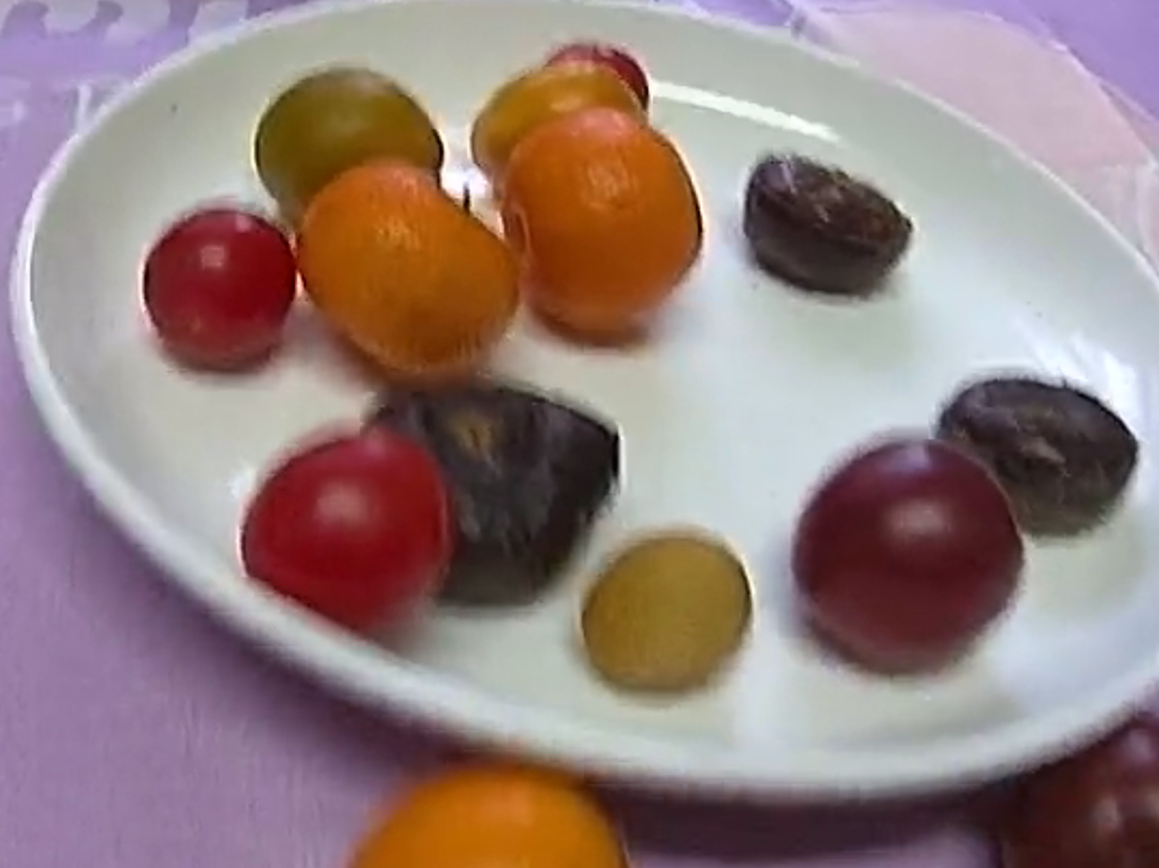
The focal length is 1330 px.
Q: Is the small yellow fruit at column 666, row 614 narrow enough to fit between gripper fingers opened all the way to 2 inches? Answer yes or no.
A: Yes
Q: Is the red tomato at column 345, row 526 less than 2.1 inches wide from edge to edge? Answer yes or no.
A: Yes
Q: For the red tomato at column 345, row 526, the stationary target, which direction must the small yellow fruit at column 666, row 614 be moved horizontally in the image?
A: left
